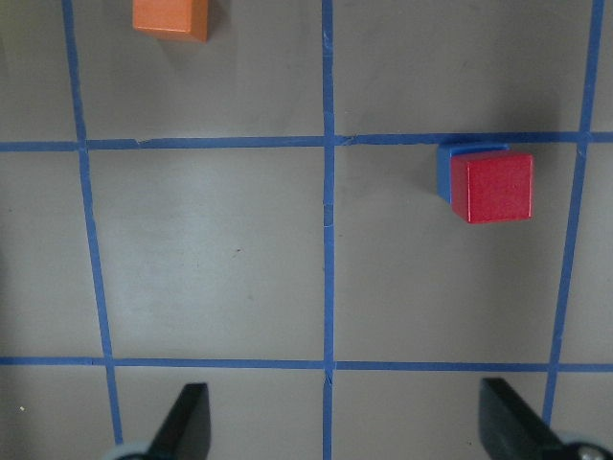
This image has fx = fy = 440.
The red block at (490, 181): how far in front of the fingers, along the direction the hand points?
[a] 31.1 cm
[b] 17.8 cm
b
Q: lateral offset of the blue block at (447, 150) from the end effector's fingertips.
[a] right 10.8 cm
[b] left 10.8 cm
a
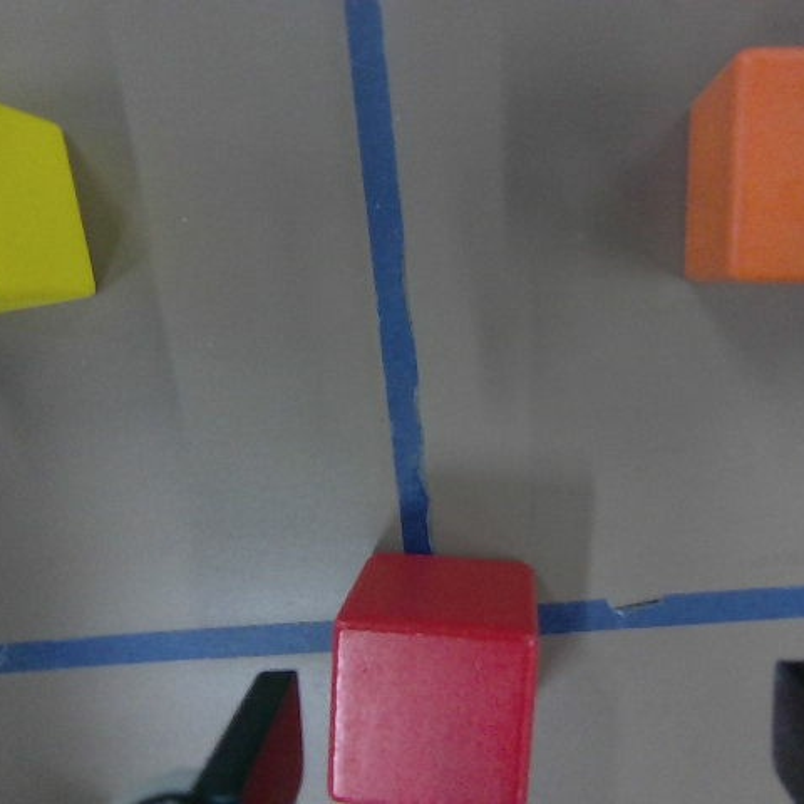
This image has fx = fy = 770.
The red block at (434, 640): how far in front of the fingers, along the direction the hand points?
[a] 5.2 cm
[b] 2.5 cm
b
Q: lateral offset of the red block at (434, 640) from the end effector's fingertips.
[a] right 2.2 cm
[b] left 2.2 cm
b
